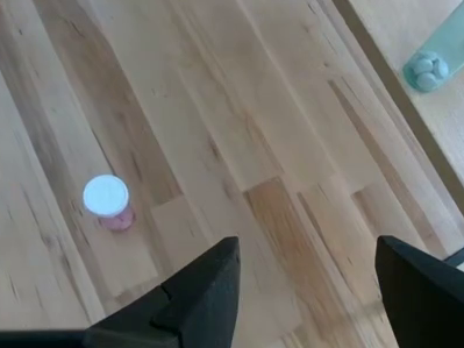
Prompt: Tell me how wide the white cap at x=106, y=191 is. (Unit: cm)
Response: Probably around 2.7 cm.

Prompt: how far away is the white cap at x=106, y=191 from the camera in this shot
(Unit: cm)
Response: Maybe 23.6 cm.

